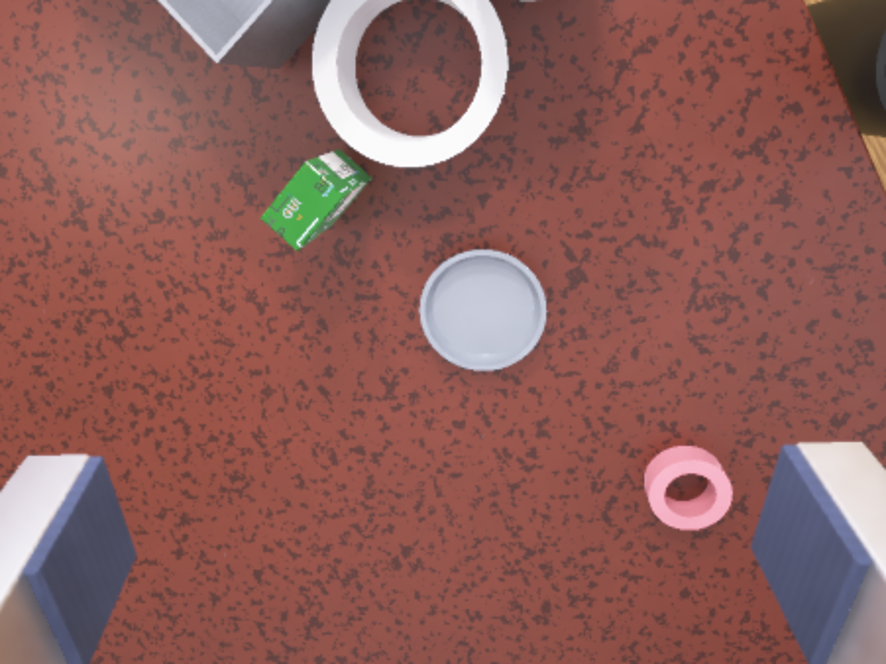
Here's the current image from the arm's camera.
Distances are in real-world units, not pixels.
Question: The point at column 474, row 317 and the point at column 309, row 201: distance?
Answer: Around 13.9 centimetres.

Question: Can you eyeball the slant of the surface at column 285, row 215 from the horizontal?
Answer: Around 0 deg.

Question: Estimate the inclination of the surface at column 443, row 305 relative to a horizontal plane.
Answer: Around 2 deg.

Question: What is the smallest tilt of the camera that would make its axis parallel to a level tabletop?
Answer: Around 70 deg.

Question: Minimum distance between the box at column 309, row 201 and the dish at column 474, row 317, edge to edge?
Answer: Around 6.6 centimetres.

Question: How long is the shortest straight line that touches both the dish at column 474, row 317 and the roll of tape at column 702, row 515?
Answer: Around 11.4 centimetres.

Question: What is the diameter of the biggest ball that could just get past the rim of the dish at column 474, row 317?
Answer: Around 7.2 centimetres.

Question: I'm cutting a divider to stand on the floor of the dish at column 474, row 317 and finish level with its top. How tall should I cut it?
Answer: Around 0.9 centimetres.

